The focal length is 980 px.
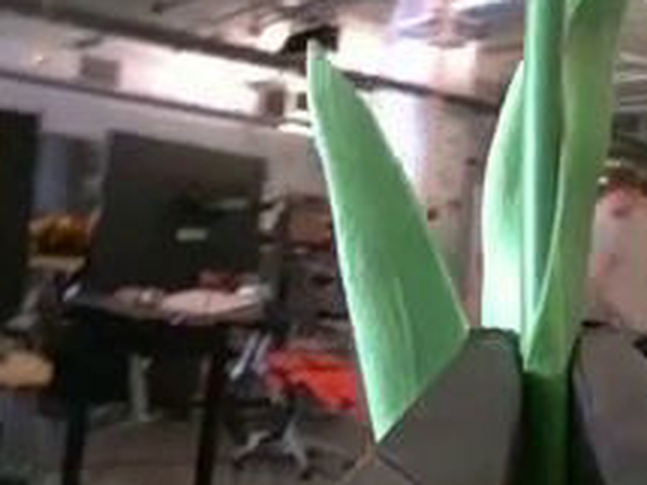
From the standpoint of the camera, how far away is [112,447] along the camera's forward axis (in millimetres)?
4265

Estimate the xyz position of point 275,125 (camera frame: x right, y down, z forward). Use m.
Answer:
(-0.241, -0.622, 5.191)

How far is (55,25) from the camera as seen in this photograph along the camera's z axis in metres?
4.788

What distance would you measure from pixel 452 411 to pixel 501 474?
0.012 metres

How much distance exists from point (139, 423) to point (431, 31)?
272.0 cm

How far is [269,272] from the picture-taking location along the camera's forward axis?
3.402 meters

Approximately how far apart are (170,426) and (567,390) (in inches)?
171.34

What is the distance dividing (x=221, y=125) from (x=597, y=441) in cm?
512.6

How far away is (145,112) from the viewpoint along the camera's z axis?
16.485 feet

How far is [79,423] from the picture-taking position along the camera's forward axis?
3.189 metres

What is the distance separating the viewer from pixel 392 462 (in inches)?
2.90

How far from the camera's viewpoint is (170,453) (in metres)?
4.294

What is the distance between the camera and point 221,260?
10.768ft

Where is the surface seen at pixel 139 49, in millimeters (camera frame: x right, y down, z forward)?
(-907, -971, 4990)

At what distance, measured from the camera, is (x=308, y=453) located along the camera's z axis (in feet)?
16.907

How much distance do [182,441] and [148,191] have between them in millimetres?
1579

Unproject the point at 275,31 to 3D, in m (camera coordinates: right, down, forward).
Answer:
(-0.261, -1.197, 5.554)
